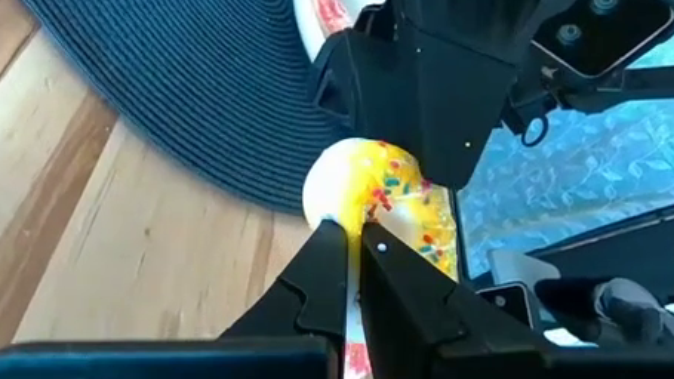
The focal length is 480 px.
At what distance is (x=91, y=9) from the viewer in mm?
212

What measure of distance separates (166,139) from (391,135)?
0.131m

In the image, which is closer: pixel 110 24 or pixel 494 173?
pixel 110 24

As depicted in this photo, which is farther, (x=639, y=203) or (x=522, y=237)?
(x=522, y=237)

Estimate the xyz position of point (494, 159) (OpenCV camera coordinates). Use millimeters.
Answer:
(844, -166, 2618)

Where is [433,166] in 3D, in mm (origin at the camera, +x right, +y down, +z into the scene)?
(25, -6, 125)

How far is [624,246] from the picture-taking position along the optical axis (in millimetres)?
2142

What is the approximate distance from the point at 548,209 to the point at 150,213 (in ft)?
7.871

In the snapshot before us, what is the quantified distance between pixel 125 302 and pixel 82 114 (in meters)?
0.079

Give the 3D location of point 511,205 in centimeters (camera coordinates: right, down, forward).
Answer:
(87.8, 7.6, 246.1)

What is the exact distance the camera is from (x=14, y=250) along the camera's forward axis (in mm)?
157

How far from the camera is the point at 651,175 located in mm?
2103

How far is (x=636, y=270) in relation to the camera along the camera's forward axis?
6.903 ft

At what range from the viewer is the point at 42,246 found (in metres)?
0.165

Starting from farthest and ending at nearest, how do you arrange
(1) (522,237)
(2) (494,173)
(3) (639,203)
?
(2) (494,173) > (1) (522,237) > (3) (639,203)

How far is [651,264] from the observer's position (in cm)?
208.0

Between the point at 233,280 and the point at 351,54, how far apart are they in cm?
12.6

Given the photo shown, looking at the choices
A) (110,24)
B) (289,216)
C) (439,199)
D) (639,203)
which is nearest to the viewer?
(439,199)

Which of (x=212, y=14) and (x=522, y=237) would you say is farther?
(x=522, y=237)

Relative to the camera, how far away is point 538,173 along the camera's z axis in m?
2.423

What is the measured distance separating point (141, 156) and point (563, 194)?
2.402 m

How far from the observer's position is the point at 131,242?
0.634 ft

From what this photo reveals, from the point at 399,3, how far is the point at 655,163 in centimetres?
238.5
